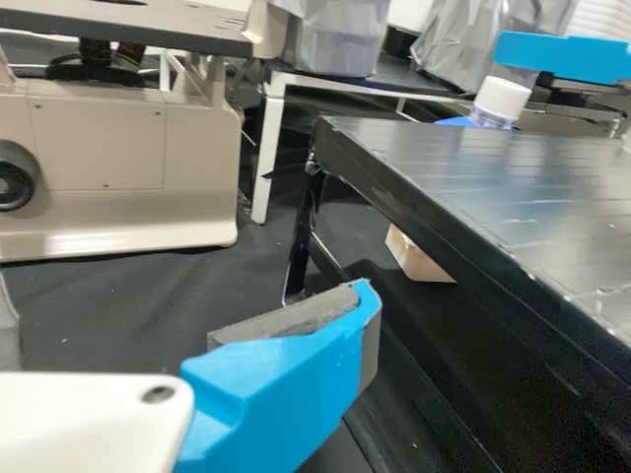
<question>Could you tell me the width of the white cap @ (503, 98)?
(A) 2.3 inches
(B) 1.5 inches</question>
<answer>(B) 1.5 inches</answer>
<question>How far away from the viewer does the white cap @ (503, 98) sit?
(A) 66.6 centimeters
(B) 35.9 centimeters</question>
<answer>(B) 35.9 centimeters</answer>
